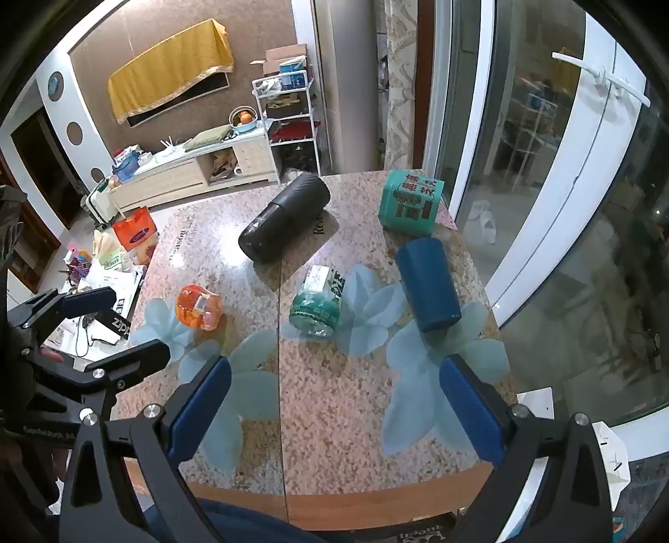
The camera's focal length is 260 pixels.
1. For a person facing the camera, which one is on their right, the blue cup at (428, 286) or the orange cup at (199, 306)?
the orange cup
2. Making a two-panel strip of the blue cup at (428, 286) and the black tumbler arranged as they are in the photo, which panel goes on the left, the black tumbler or the blue cup at (428, 286)?
the black tumbler
3. If the teal printed cup at (412, 201) tows the orange cup at (199, 306) behind it, which way is the pair heading in the image, right or left?
right
4. Suppose the image is rotated 180 degrees. Which of the black tumbler or the orange cup at (199, 306) would end up nearer the top edge?
the orange cup
